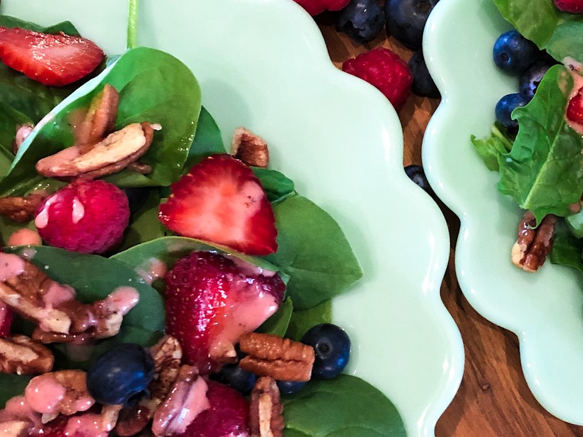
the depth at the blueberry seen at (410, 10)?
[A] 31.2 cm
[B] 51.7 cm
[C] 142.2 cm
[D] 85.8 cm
A
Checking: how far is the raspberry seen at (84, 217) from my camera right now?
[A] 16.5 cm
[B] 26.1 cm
B
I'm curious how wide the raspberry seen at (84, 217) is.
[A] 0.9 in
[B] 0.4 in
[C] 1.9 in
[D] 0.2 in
A
